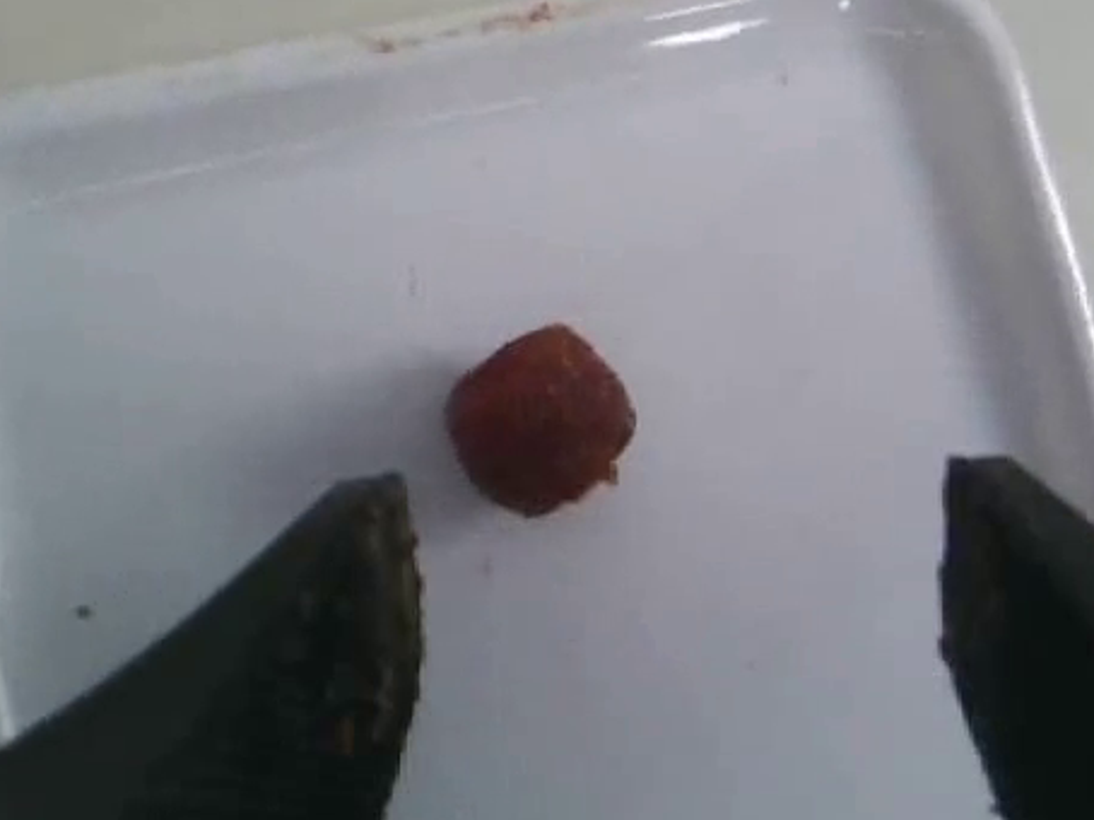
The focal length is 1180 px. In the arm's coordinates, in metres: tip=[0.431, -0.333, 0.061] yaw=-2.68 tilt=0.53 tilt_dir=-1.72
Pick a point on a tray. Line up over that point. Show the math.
Tray: at (193, 293)
Spot straight below the gripper: (550, 482)
Gap right in the image ≈ -0.050 m
Gap up in the image ≈ 0.027 m
Image right, in the arm's axes = (cos(yaw), sin(yaw)) = (cos(-2.68), sin(-2.68)) = (-0.895, -0.445)
Image up, in the arm's axes = (-sin(yaw), cos(yaw)) = (0.445, -0.895)
Move = gap right * image right + gap up * image up = -0.050 * (-0.895, -0.445) + 0.027 * (0.445, -0.895) = (0.057, -0.002) m
Goal = tip + move = (0.431, -0.333) + (0.057, -0.002) = (0.488, -0.335) m
Length of the move = sqrt(0.057^2 + (-0.002)^2) = 0.057 m
Lined up to begin with (within 0.02 m)? 0.057 >= 0.02, so no
